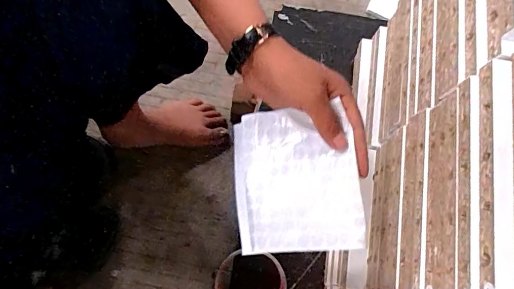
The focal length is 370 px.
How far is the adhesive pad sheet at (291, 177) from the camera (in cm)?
32.8
